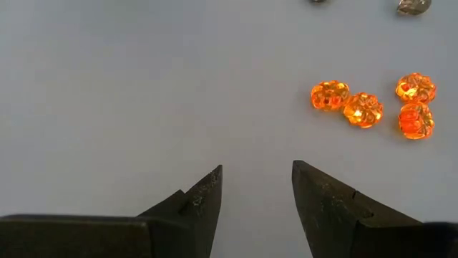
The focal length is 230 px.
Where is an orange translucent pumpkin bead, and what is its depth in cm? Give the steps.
Pixel: (330, 94)
Edges: (310, 97), (349, 93)
Span in the image = √((349 − 310)² + (97 − 93)²) = 39 px
Physical span ≈ 2.7 cm
Distance = focal length × physical span ÷ span in the image = 230 × 2.7 ÷ 39 = 15.9 cm
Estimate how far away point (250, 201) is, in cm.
14.1
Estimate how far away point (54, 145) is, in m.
0.147
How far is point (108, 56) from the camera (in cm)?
17.6
